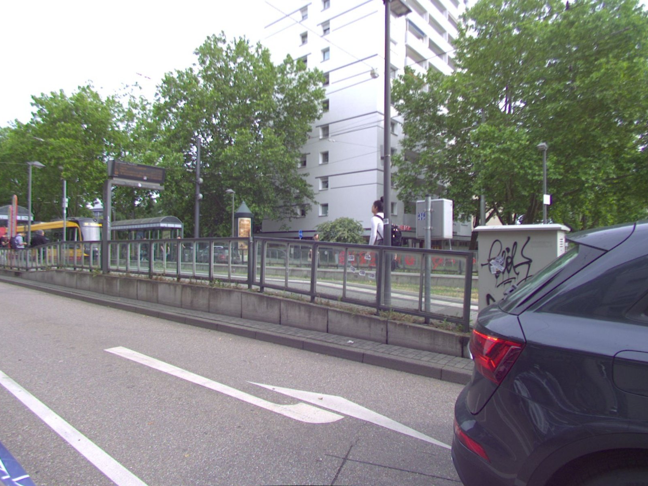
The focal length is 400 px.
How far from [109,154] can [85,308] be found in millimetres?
44392

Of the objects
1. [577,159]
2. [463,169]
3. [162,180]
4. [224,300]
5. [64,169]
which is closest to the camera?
[224,300]

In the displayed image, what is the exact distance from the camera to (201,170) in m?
44.2

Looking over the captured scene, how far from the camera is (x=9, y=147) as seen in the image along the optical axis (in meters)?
46.1

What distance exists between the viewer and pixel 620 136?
2665 centimetres

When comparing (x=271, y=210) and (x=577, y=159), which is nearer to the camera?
(x=577, y=159)

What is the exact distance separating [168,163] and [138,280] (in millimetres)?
27805

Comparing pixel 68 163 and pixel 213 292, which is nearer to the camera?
pixel 213 292

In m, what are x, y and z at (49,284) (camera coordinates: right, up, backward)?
(-9.54, -1.39, -13.69)

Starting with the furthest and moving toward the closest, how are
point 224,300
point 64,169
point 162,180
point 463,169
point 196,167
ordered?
point 64,169
point 196,167
point 463,169
point 162,180
point 224,300

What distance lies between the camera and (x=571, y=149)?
26.8 meters

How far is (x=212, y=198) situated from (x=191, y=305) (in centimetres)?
3578

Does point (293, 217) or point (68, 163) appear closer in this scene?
point (68, 163)

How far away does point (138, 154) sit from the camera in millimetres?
42049

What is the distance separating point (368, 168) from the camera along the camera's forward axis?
131 feet

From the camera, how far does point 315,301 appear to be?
6.27m

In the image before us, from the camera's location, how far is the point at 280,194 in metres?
47.7

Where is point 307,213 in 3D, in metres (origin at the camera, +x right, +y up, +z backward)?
(-1.85, 3.21, -45.07)

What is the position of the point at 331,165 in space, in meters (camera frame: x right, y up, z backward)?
(0.76, 8.02, -42.99)

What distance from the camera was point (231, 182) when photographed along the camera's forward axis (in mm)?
35855

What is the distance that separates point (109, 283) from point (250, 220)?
2254 cm

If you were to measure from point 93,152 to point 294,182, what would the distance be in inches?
818

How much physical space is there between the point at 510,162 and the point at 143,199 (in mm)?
29517
